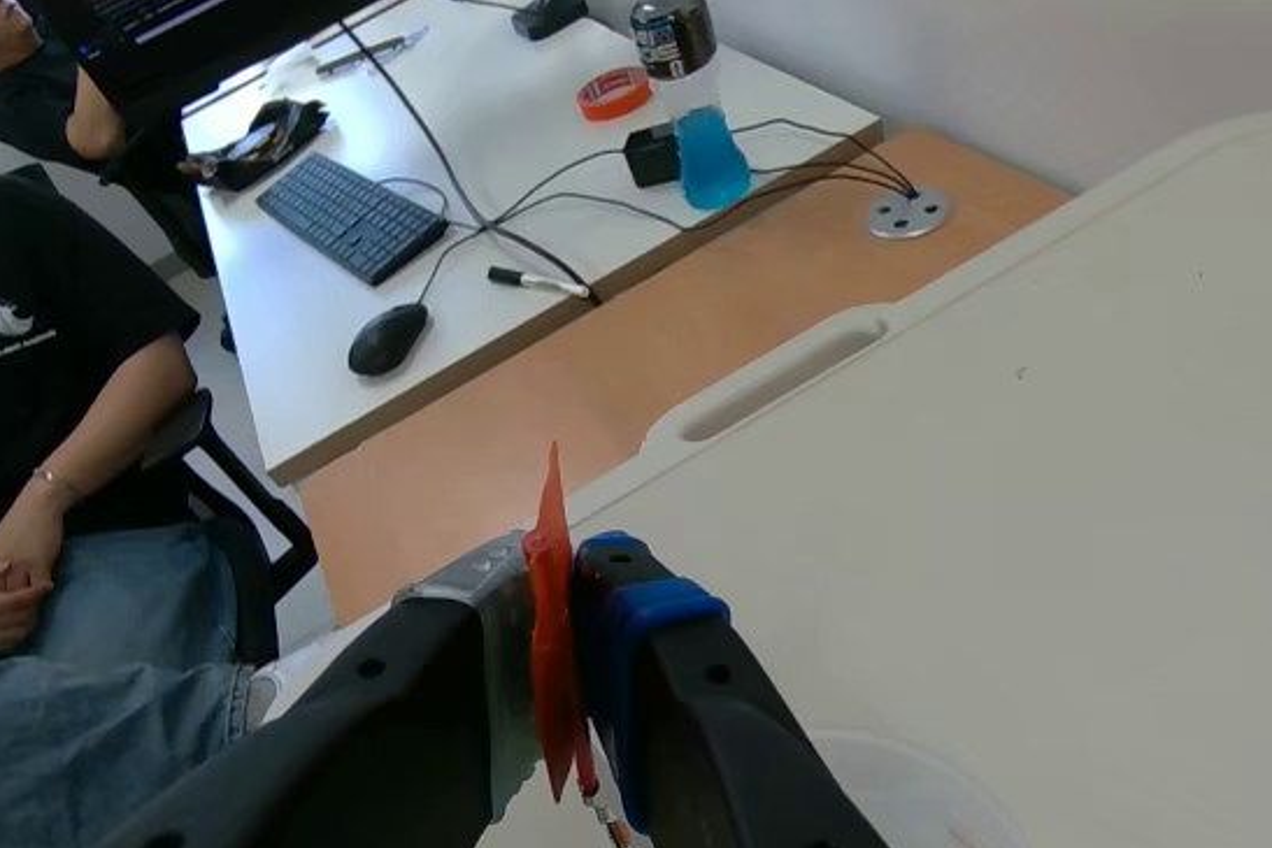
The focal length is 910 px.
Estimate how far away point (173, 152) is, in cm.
204.7
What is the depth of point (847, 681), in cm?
30.1
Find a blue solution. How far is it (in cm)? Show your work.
Pixel: (717, 170)
Endpoints: (685, 114), (729, 206)
Span in the image = √((729 - 685)² + (206 - 114)²) = 102 px
Physical span ≈ 9.5 cm
Depth = focal length · physical span / span in the image = 910 · 9.5 / 102 = 84.8 cm
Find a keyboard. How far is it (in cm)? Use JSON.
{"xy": [345, 214], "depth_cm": 113.0}
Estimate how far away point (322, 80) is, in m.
1.524
